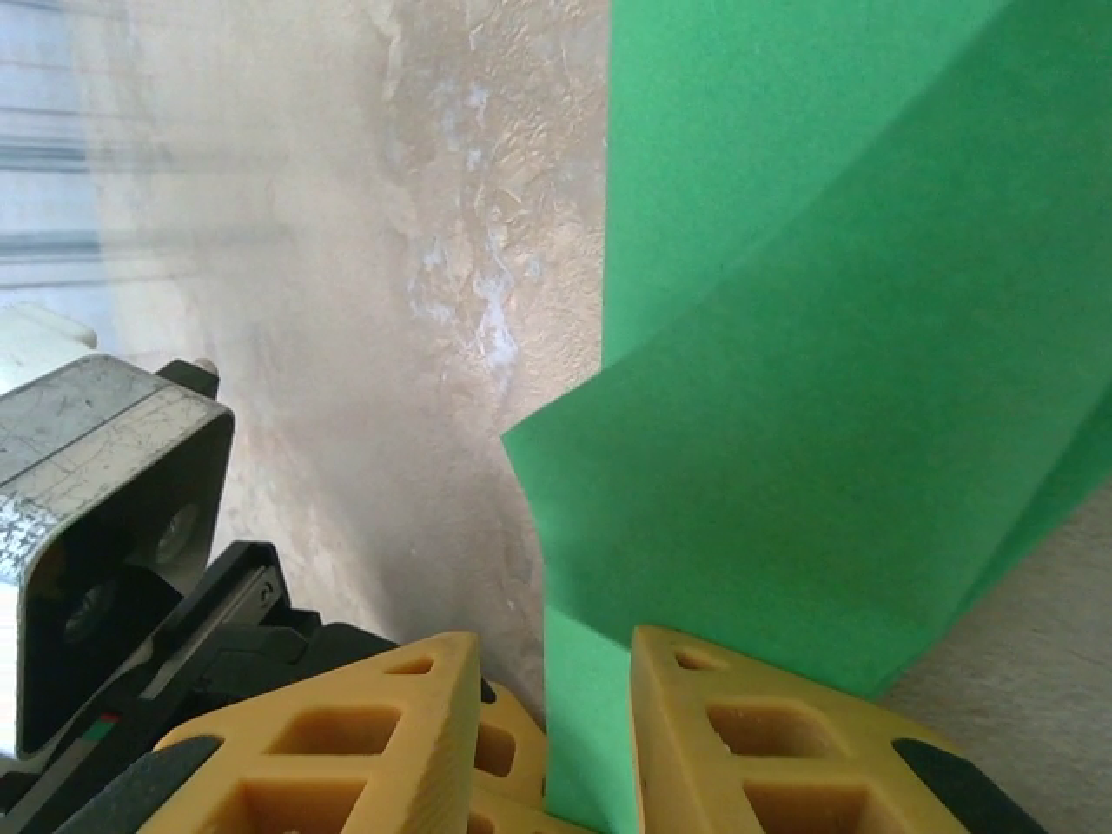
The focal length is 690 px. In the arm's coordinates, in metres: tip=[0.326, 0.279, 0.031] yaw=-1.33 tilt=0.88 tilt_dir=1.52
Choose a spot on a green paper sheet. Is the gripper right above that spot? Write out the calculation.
Green paper sheet: pixel (847, 407)
Spot straight below the gripper: (587, 644)
Offset right in the image ≈ 0.035 m
Offset up in the image ≈ 0.041 m
Image right, in the arm's axes = (cos(yaw), sin(yaw)) = (cos(-1.33), sin(-1.33)) = (0.238, -0.971)
Image up, in the arm's axes = (-sin(yaw), cos(yaw)) = (0.971, 0.238)
Move = offset right × image right + offset up × image up = 0.035 × (0.238, -0.971) + 0.041 × (0.971, 0.238) = (0.048, -0.024) m
New position = tip + move = (0.326, 0.279) + (0.048, -0.024) = (0.374, 0.255) m
Length of the move = √(0.048² + (-0.024)²) = 0.054 m
Lined up (within 0.02 m)? 0.054 ≥ 0.02, so no
